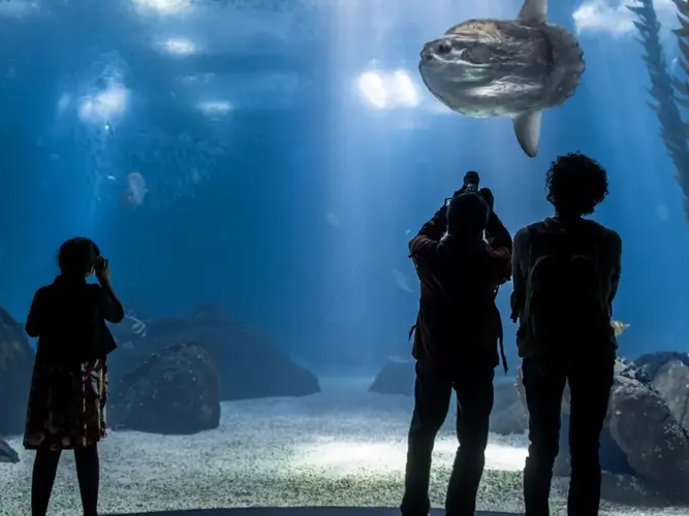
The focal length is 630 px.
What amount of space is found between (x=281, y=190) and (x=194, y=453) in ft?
156

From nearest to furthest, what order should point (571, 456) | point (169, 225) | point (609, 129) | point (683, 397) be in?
point (571, 456)
point (683, 397)
point (609, 129)
point (169, 225)

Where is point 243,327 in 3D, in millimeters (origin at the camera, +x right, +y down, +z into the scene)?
(-3514, 2412, 21533)

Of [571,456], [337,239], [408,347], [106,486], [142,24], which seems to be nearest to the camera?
[571,456]

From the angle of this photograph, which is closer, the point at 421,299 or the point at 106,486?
the point at 421,299

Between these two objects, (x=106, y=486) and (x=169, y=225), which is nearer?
(x=106, y=486)

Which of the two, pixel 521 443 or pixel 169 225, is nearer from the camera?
pixel 521 443

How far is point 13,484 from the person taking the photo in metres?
5.93

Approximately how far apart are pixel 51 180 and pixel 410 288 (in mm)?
33416

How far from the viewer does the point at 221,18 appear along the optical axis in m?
24.0

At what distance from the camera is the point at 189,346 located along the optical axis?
13013 mm

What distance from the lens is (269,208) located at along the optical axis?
57.9 meters

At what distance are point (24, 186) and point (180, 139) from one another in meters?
19.0

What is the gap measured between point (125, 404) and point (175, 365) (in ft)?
3.85

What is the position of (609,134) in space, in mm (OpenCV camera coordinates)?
(18051, -8438, 44394)

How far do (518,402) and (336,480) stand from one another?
6460mm

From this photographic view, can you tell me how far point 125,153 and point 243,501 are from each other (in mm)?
43093

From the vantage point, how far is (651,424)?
243 inches

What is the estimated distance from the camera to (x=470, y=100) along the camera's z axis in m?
4.02

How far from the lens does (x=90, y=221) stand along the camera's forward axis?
7150 cm

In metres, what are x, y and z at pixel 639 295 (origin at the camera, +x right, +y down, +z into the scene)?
(30.94, 3.97, 68.60)

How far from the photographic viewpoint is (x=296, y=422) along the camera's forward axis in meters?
12.1

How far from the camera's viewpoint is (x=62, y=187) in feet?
188
